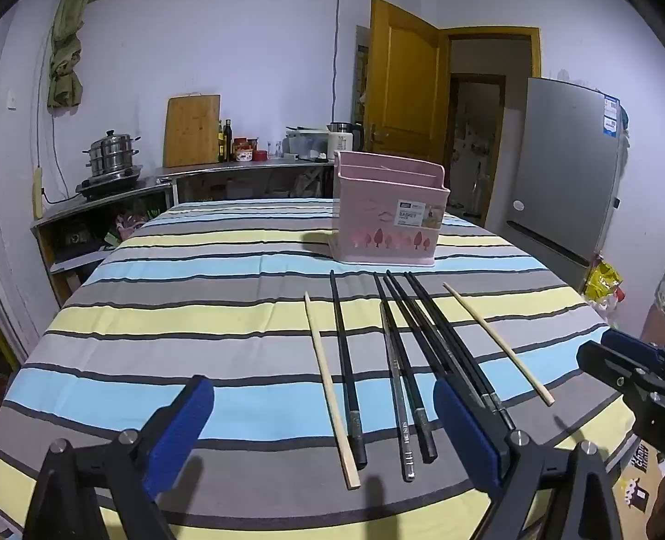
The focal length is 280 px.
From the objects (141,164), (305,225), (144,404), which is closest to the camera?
(144,404)

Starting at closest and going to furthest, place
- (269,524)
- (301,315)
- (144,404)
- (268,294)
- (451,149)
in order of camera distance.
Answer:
(269,524) < (144,404) < (301,315) < (268,294) < (451,149)

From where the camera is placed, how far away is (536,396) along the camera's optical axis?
17.5 cm

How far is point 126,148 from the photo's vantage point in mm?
998

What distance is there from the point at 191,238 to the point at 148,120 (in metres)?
1.41

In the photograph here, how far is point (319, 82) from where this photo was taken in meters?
1.64

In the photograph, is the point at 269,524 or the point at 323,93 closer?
the point at 269,524

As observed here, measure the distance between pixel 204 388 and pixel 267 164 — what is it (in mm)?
1342

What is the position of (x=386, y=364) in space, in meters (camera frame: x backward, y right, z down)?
(-0.208, 0.043, 0.072)

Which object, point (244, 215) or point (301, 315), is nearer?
point (301, 315)

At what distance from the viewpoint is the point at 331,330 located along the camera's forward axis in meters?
0.24

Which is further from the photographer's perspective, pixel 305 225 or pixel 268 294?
pixel 305 225

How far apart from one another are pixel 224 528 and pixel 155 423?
8.4 centimetres

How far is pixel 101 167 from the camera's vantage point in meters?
0.93

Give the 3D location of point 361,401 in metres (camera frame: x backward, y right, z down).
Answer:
(-0.175, 0.020, 0.088)

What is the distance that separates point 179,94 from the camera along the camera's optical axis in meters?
1.24

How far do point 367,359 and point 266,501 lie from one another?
0.432 ft

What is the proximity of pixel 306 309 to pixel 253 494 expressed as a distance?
176 millimetres

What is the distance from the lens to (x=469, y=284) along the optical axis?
339mm

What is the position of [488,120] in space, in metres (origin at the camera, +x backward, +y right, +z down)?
(-2.991, 2.075, -2.052)

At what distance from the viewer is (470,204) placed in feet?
12.24

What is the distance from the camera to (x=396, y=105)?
5.364 feet

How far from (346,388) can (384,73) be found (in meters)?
1.91
